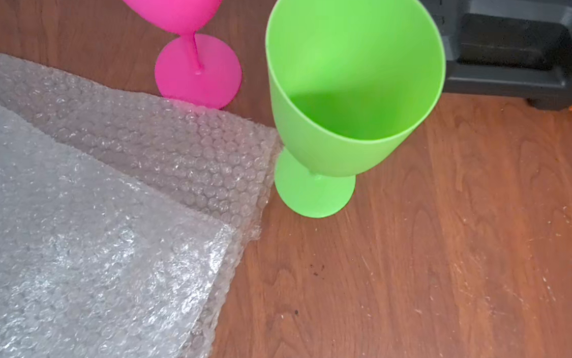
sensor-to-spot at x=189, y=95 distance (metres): 0.33
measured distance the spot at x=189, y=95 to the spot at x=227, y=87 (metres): 0.03
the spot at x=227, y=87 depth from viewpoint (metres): 0.33
